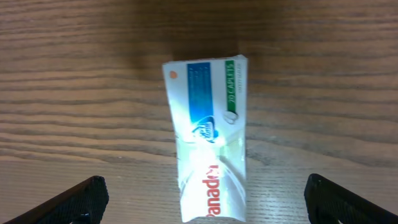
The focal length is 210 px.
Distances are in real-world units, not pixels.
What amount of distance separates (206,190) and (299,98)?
93mm

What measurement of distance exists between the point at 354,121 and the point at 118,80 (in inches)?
7.10

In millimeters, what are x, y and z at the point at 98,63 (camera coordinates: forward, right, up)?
(163, -78, 38)

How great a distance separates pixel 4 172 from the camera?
0.203 m

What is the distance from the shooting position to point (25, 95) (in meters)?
0.178

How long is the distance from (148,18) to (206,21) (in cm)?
4.2

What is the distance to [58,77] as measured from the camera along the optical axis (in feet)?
0.558

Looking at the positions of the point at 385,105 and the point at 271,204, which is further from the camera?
the point at 271,204

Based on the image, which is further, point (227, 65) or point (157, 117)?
point (157, 117)

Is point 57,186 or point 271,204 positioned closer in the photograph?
point 271,204

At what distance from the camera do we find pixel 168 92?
130mm

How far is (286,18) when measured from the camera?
0.456ft

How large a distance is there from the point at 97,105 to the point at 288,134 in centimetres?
15.5

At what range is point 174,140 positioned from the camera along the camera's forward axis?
0.565ft

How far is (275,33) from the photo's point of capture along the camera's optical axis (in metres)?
0.142

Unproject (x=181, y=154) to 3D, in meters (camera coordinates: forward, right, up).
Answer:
(0.139, -0.012, -0.028)

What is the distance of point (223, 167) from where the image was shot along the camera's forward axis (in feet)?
0.451
